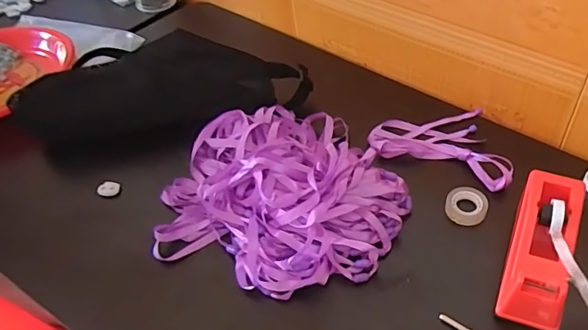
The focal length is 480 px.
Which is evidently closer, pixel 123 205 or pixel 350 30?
pixel 123 205

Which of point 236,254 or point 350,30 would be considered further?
point 350,30

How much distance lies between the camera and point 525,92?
1.948 feet

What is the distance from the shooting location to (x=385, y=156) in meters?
0.601

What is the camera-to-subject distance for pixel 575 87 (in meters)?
0.539

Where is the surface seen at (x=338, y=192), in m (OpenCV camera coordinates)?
(0.049, 0.029, 0.503)

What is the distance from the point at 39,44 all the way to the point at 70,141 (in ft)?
0.662

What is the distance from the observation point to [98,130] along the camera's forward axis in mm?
693

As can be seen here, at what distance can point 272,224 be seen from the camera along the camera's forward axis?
51.2cm

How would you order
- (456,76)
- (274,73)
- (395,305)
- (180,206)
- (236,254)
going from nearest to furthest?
(395,305)
(236,254)
(180,206)
(456,76)
(274,73)

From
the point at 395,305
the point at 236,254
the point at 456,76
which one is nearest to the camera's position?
the point at 395,305

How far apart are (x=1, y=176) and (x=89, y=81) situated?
0.503 ft

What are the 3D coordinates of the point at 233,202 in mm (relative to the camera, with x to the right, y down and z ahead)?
(-60, 41, 550)

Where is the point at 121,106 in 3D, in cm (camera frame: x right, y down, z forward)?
(-21.2, -7.3, 69.8)

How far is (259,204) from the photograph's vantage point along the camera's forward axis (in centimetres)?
51.8

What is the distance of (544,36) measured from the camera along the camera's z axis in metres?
0.528

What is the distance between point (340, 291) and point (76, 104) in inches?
16.72

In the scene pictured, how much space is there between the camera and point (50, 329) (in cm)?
138.4

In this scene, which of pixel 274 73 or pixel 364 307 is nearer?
pixel 364 307

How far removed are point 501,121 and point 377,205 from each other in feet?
0.853

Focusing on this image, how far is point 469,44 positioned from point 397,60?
11.9 centimetres

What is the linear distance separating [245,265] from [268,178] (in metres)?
0.094

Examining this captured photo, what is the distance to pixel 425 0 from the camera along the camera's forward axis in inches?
24.10
